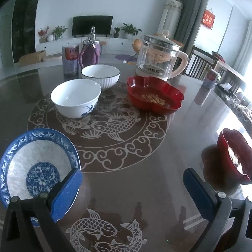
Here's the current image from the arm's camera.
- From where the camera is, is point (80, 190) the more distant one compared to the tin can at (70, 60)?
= no
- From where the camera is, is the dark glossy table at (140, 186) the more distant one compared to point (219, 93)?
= no
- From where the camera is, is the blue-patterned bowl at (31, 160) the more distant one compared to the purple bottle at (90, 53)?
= no
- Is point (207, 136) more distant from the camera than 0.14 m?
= yes
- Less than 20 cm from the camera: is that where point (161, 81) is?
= no
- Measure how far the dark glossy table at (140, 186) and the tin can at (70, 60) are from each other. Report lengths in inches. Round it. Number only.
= 17
